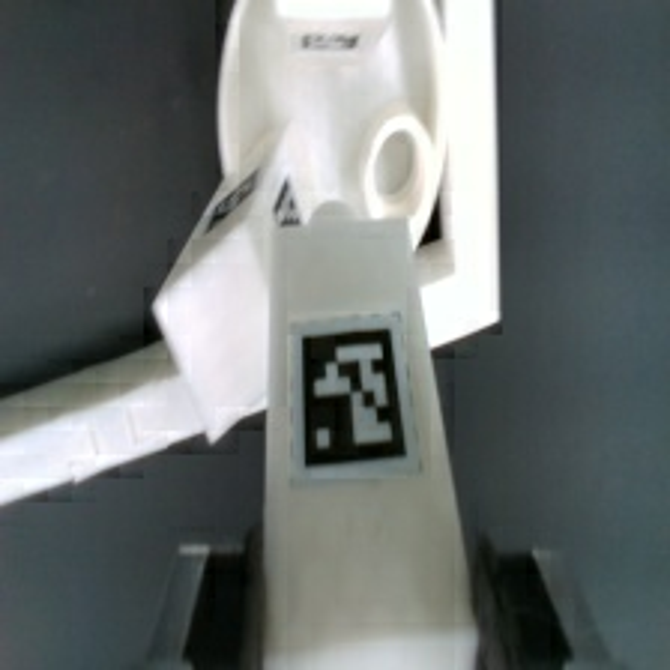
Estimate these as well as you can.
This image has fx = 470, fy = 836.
farther of pixel column 641, row 638 and pixel column 590, row 291: Pixel column 641, row 638
pixel column 228, row 390 distance from pixel column 641, row 638: 32.2 cm
pixel column 575, row 402 farther than pixel column 67, row 207 by: 4.2 cm
pixel column 228, row 390 distance from viewpoint: 16.8 cm
